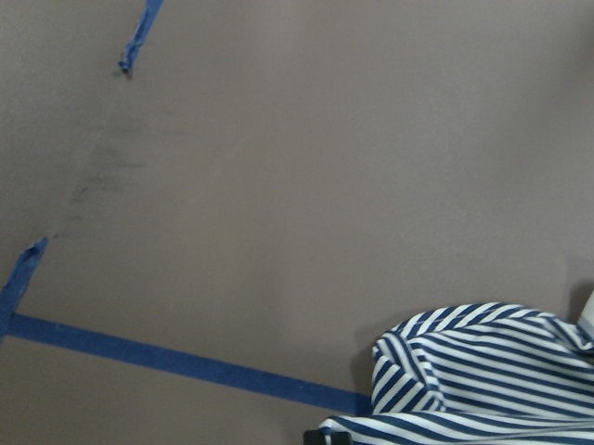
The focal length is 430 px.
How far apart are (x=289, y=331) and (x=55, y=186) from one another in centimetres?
14.2

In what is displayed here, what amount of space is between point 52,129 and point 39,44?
0.06 m

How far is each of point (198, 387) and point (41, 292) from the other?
3.44 inches

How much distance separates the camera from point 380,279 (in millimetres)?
235

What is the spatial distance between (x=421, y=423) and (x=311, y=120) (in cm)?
17.6

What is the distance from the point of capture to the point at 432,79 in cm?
29.4

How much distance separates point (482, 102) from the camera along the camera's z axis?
0.29 m

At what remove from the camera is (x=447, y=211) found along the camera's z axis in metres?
0.26

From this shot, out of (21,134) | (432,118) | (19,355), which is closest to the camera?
(19,355)

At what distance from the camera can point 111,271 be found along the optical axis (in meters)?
0.21

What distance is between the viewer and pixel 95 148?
0.23m

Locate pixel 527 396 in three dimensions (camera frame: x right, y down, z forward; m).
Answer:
(0.116, 0.087, 0.218)

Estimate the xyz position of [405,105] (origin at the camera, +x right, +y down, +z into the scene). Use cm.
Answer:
(7.0, -7.8, 28.2)

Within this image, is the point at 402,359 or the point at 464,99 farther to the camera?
the point at 464,99

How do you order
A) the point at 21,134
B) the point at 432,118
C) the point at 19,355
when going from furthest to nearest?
1. the point at 432,118
2. the point at 21,134
3. the point at 19,355

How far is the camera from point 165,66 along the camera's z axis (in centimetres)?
26.2

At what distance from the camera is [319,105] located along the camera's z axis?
270mm

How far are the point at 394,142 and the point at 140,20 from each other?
0.582 feet

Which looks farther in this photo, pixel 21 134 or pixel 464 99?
pixel 464 99

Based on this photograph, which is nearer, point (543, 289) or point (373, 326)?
point (373, 326)

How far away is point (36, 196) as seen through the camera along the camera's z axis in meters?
0.22

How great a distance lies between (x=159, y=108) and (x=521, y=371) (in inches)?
9.63

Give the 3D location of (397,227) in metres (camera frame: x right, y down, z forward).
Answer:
(0.058, 0.001, 0.248)
